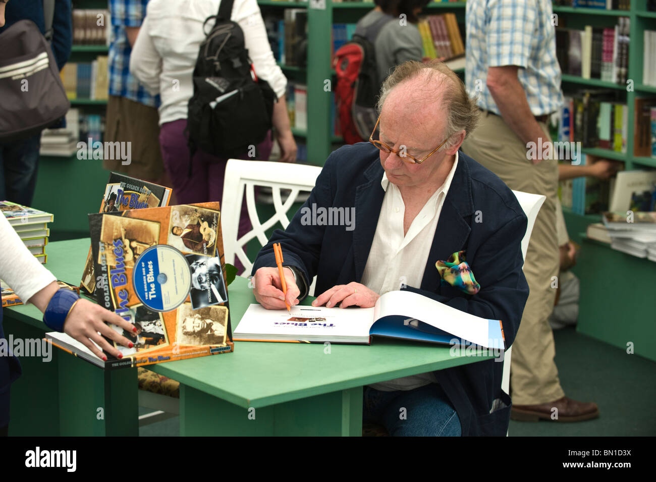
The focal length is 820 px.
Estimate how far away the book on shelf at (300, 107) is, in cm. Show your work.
Endpoints: (300, 85), (300, 130)
Actual size ~ 28.0 cm
Apparent size = 130 - 85 = 45 px
Distance = focal length * actual size / apparent size = 820 * 28.0 / 45 = 510.2 cm
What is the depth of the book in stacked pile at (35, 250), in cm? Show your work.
Endpoints: (26, 247), (45, 246)
Actual size ~ 5.0 cm
Apparent size = sqrt((45 - 26)**2 + (247 - 246)**2) = 19 px
Distance = focal length * actual size / apparent size = 820 * 5.0 / 19 = 215.8 cm
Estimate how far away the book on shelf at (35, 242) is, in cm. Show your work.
Endpoints: (23, 242), (48, 239)
Actual size ~ 6.8 cm
Apparent size = sqrt((48 - 23)**2 + (242 - 239)**2) = 25 px
Distance = focal length * actual size / apparent size = 820 * 6.8 / 25 = 223.0 cm
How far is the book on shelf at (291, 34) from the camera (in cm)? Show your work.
Endpoints: (293, 8), (293, 66)
Actual size ~ 34.3 cm
Apparent size = 66 - 8 = 58 px
Distance = focal length * actual size / apparent size = 820 * 34.3 / 58 = 484.9 cm
